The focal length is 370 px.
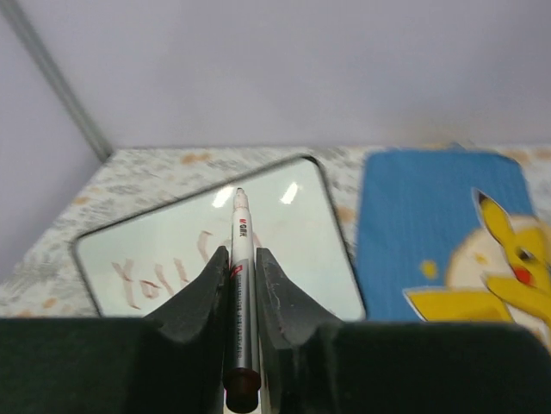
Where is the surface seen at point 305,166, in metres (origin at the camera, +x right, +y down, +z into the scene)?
(0.031, -0.044, 0.411)

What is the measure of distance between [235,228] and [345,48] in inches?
20.54

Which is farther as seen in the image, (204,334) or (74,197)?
(74,197)

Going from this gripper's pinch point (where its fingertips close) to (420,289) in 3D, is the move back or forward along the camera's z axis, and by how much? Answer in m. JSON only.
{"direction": "forward", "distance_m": 0.331}

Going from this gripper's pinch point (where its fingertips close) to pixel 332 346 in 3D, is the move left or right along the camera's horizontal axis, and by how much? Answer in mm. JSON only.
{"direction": "right", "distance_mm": 18}

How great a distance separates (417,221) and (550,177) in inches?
8.22

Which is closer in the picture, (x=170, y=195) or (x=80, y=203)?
(x=170, y=195)

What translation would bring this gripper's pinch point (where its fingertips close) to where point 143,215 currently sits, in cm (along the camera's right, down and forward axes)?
(-13.6, -1.1, 25.9)

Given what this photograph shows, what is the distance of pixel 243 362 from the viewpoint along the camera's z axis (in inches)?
3.72

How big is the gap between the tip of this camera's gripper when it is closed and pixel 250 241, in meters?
0.01

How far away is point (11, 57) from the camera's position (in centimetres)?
70.4

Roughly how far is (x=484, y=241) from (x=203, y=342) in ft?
1.73

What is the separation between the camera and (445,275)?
0.49 metres

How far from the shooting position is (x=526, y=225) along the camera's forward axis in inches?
19.70

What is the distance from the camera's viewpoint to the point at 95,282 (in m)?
0.41

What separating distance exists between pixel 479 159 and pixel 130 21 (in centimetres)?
63.6

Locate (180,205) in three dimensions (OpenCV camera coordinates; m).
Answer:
(-0.106, -0.001, 0.408)

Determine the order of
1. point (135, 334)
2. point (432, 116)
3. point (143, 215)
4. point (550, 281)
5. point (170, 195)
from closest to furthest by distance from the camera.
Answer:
point (135, 334) < point (143, 215) < point (550, 281) < point (432, 116) < point (170, 195)

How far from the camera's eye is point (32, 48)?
73.3 centimetres

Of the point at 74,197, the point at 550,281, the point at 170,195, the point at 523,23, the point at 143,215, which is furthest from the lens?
the point at 74,197

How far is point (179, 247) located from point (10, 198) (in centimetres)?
53.5

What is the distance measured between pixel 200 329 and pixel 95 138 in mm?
958

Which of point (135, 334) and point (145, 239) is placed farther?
point (145, 239)

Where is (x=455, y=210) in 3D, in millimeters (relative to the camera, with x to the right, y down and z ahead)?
(255, 5, 551)

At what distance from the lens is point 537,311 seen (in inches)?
16.59

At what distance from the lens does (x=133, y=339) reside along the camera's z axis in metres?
0.03

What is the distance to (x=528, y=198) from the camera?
53.9cm
